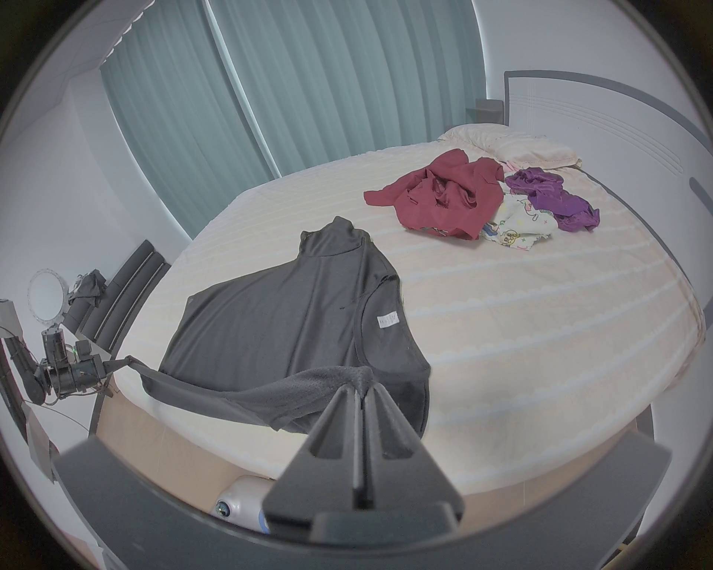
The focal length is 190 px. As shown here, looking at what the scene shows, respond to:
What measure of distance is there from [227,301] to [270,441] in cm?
34.8

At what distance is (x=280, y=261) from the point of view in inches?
18.98

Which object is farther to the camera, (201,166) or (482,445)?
(201,166)

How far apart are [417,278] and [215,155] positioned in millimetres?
2089

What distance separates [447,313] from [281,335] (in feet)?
0.92

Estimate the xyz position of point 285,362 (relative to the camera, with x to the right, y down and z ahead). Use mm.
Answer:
(-115, 125, 287)

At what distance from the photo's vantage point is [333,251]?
17.27 inches

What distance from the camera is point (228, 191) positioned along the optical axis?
1.61 metres

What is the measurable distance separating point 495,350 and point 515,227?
249 millimetres

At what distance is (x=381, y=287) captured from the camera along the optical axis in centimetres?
33.8

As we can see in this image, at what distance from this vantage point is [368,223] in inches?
19.36

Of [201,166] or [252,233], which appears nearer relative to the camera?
[252,233]

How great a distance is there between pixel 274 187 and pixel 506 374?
53.08 inches

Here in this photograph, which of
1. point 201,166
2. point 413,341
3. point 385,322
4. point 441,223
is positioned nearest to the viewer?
point 413,341

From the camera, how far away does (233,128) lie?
3.810 ft

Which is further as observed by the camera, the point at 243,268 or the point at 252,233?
the point at 252,233

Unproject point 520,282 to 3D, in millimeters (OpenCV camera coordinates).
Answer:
(283, -4, 270)

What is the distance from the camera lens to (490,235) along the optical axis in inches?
13.62

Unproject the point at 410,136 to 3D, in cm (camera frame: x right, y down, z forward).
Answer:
(42.3, -116.8, 124.9)

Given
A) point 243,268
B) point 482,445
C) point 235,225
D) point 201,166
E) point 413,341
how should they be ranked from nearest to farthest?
point 482,445 < point 413,341 < point 243,268 < point 235,225 < point 201,166

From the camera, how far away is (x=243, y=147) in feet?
4.26

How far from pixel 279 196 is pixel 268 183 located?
1.738 ft

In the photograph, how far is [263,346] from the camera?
0.32 meters
